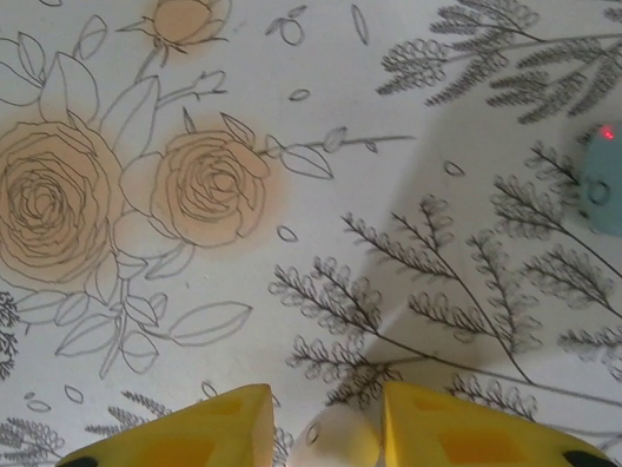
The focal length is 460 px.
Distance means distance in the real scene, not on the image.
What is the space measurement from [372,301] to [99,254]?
65mm

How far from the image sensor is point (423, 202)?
96 mm

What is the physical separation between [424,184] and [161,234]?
0.196 feet

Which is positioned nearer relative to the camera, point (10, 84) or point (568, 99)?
point (568, 99)

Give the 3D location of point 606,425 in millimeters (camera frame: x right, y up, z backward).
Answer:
(60, -39, -92)

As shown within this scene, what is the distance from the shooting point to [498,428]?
70 millimetres

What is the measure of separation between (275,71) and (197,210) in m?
0.04

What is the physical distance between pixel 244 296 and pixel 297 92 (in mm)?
46

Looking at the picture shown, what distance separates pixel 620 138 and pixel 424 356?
5.5 centimetres

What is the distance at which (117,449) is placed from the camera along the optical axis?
0.07m

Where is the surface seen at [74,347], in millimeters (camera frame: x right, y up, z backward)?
(-57, -27, -111)

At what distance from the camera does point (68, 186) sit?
10.9 cm

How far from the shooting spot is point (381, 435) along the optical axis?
100 millimetres

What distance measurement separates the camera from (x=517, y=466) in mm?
60

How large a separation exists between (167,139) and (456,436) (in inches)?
3.28

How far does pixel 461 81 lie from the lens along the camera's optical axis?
0.305 feet

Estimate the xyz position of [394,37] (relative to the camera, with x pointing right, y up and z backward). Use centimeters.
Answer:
(1.7, 4.1, -9.5)

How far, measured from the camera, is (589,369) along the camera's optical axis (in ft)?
0.30

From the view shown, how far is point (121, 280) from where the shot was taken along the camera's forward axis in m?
0.11
